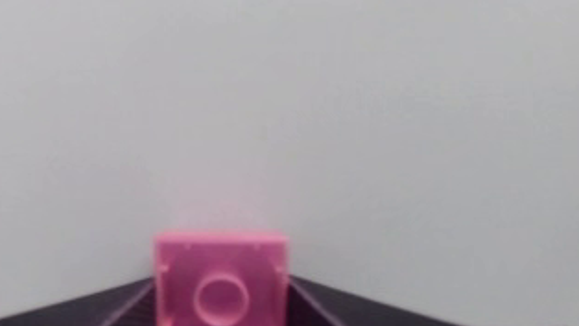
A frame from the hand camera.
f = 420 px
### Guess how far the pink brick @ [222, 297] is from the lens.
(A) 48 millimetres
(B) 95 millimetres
(B)

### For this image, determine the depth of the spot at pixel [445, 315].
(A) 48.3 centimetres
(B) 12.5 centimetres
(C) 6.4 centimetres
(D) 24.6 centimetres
(B)

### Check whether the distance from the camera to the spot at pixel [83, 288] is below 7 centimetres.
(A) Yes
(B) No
(B)

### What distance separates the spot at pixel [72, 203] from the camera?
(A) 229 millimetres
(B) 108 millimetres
(B)

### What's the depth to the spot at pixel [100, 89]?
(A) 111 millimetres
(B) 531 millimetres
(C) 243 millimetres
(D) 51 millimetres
(A)

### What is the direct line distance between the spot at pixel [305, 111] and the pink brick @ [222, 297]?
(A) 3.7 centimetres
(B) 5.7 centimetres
(B)

